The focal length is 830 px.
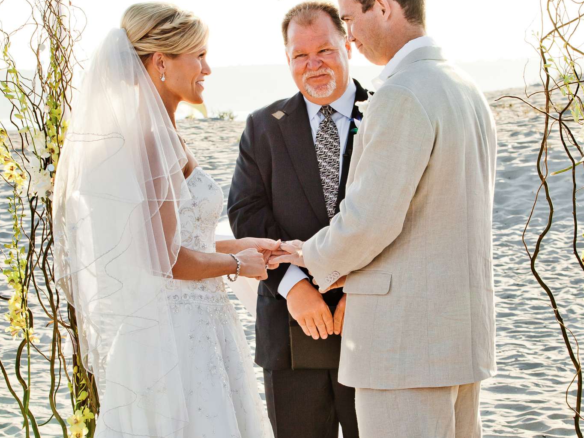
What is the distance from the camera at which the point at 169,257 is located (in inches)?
94.9

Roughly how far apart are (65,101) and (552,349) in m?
5.86

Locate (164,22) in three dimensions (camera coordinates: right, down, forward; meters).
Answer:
(-0.39, -0.59, 2.50)

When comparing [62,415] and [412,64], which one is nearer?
[412,64]

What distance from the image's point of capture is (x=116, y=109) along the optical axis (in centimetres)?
239

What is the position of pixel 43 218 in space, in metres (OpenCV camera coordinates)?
(-0.84, 0.00, 2.77)

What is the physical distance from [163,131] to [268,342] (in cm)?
94

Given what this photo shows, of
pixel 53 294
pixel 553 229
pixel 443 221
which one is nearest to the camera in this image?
pixel 443 221

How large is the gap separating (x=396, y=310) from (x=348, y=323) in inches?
6.7

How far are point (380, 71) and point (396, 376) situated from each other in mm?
847

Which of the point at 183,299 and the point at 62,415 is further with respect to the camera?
the point at 62,415

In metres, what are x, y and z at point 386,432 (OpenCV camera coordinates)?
(0.26, 0.59, 2.28)

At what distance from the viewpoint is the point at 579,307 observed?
29.0ft

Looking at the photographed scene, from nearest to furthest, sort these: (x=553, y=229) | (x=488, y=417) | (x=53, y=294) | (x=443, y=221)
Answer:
(x=443, y=221)
(x=53, y=294)
(x=488, y=417)
(x=553, y=229)

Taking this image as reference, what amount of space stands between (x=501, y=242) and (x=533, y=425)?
6530 millimetres

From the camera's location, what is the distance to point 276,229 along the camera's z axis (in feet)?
9.97

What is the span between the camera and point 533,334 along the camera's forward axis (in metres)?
7.93

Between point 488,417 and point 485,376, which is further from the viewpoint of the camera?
point 488,417

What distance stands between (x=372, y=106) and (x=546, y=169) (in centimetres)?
59

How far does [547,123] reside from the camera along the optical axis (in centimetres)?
229

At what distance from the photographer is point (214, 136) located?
19.6 m

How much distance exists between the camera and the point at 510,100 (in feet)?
64.5

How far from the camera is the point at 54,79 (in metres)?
2.70
